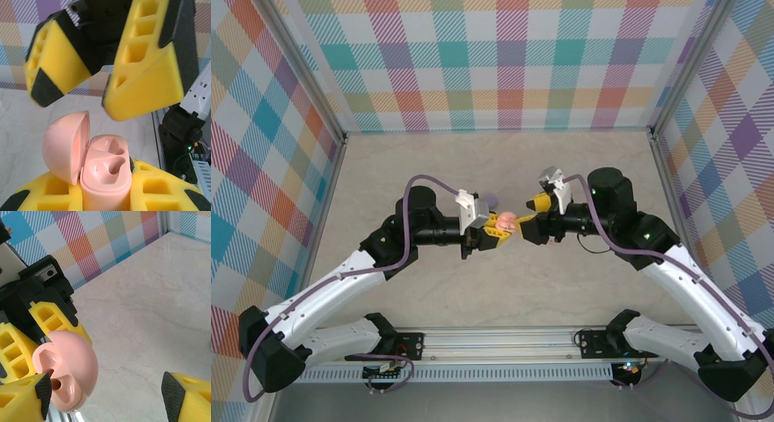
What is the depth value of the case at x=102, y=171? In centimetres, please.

7.1 centimetres.

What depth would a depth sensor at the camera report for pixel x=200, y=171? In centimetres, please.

44.0 centimetres.

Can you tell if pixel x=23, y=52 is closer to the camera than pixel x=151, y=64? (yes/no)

No.

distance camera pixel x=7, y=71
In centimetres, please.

77.8 centimetres.

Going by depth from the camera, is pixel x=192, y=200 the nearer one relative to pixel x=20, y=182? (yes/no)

Yes.

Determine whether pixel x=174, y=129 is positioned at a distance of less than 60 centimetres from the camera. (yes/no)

Yes.

